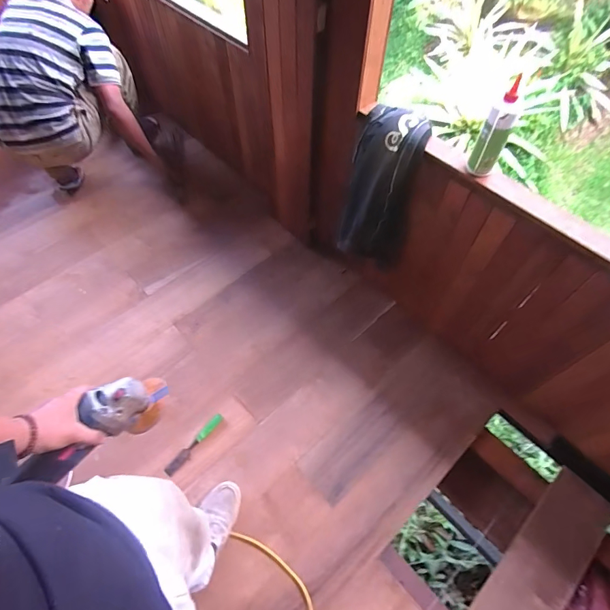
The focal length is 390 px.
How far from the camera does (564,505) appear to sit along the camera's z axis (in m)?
1.16

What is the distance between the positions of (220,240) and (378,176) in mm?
808

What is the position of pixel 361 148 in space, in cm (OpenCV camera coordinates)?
(16.7, -46.0, 115.4)

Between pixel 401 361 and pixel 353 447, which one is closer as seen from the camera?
pixel 353 447

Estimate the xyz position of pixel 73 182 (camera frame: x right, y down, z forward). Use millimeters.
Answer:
(-1115, -591, 1892)

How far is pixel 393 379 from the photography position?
1373 mm

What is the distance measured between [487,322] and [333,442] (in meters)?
0.63

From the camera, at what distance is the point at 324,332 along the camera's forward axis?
1.50 m

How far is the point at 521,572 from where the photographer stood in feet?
3.59

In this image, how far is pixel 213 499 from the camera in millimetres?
1148

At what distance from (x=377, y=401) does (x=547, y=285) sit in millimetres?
623

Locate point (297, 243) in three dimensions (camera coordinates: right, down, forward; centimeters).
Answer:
(-3.1, -26.5, 169.0)

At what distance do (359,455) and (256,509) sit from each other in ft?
1.16

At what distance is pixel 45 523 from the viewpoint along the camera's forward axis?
0.973ft

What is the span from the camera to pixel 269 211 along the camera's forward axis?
70.39 inches

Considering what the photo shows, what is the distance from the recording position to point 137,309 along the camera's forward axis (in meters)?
1.54

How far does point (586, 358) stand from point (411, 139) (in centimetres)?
76.1

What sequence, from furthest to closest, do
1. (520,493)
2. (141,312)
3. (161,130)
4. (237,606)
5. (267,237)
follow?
(161,130), (267,237), (141,312), (520,493), (237,606)

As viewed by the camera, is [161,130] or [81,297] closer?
[81,297]

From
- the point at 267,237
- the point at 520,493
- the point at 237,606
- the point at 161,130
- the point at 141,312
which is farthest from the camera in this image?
the point at 161,130

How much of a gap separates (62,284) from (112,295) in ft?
0.81

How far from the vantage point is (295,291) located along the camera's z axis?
158.0 centimetres

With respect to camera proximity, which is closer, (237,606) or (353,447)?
(237,606)
